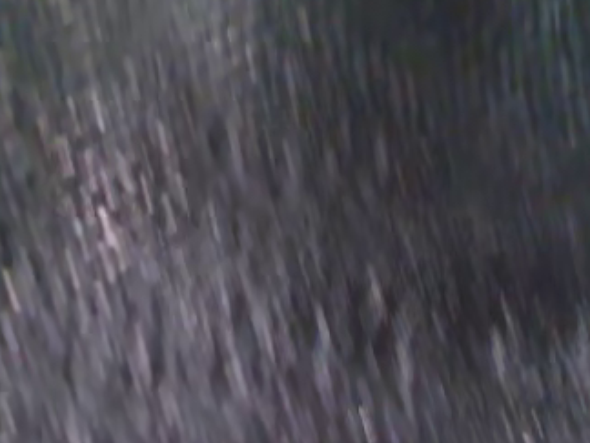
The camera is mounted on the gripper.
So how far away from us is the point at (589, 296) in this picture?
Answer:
14 inches
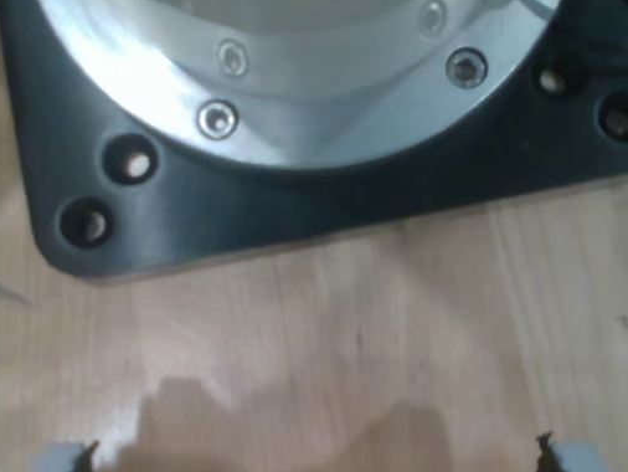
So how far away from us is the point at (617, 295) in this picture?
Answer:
7 inches
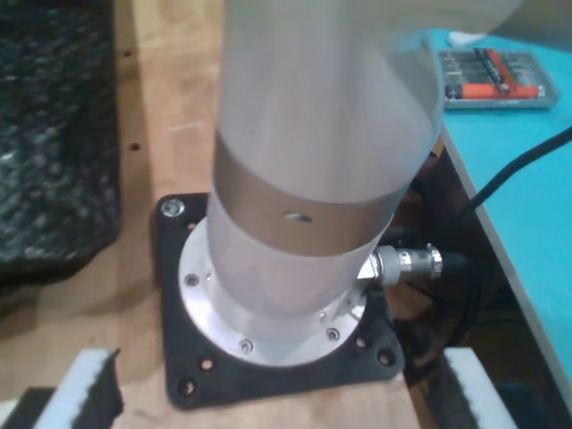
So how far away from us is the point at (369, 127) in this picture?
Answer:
7 inches
